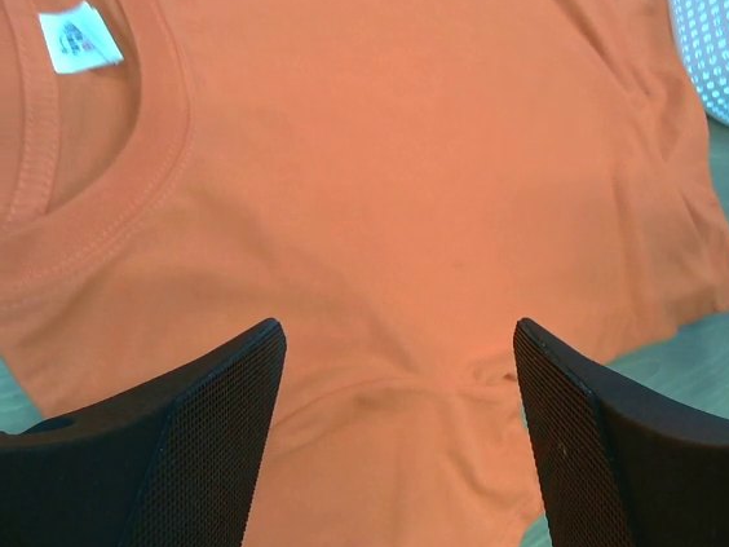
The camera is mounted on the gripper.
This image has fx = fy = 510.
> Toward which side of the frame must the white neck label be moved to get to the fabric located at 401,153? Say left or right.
right
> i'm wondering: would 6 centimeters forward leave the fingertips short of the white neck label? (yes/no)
yes
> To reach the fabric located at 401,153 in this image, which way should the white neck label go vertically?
down
